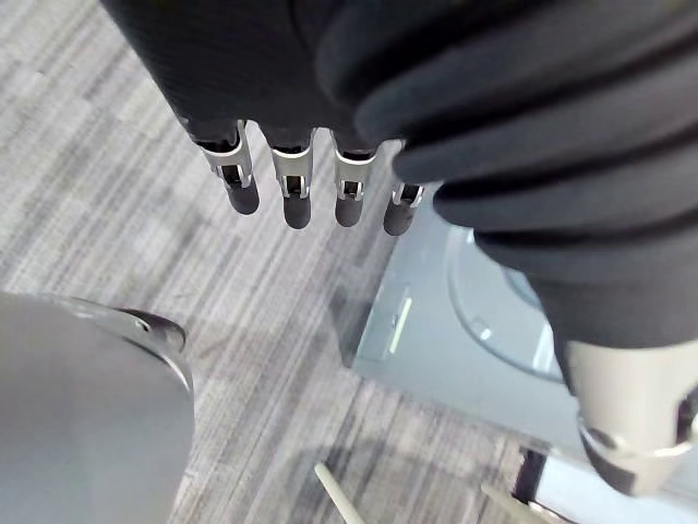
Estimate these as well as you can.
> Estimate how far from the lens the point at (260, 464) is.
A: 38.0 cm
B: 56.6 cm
B
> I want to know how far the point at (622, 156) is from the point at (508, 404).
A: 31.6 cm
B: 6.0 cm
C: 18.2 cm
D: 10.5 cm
A
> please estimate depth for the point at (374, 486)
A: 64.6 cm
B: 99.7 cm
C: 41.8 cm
A
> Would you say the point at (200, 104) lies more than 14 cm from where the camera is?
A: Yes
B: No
B
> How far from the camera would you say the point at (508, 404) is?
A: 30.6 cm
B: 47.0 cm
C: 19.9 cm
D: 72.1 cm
A
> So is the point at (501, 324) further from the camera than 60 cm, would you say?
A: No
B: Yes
A
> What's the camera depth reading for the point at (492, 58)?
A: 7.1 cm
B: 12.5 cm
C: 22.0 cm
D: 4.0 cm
D
